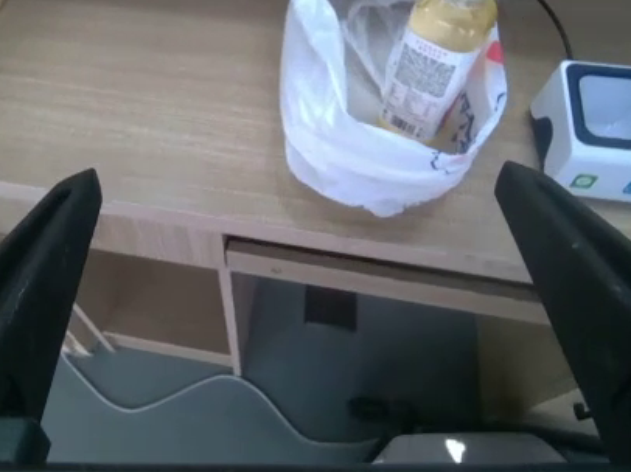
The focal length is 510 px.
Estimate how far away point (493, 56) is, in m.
0.420
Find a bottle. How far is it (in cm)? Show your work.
Pixel: (454, 14)
Opposite edges: (408, 26), (475, 58)
Size in pixels = sqrt((475 - 408)^2 + (58 - 26)^2) = 74 px
Real size: about 5.7 cm
Depth = focal length * real size / size in pixels = 510 * 5.7 / 74 = 39.3 cm
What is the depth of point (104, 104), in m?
0.512
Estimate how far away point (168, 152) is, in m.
0.479
